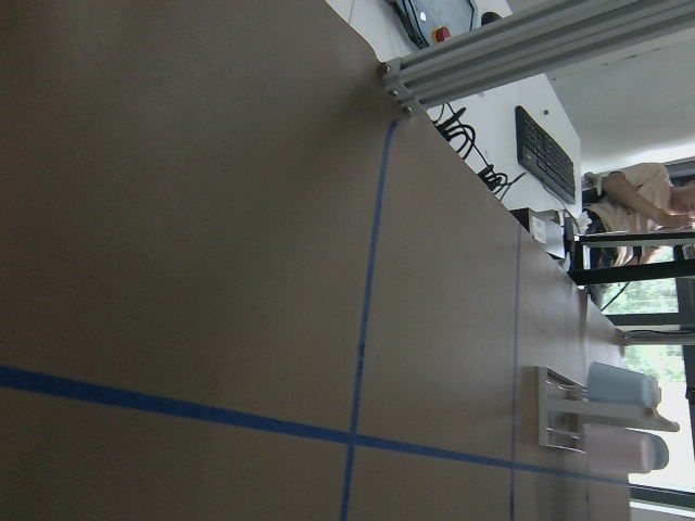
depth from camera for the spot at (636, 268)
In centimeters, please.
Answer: 122.2 cm
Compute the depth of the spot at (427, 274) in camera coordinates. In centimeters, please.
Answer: 61.2 cm
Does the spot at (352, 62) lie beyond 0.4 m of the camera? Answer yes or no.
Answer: Yes
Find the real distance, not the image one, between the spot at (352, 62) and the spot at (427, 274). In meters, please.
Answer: 0.256 m
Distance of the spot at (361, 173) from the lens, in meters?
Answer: 0.525 m
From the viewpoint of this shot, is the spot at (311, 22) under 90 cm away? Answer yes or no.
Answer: Yes
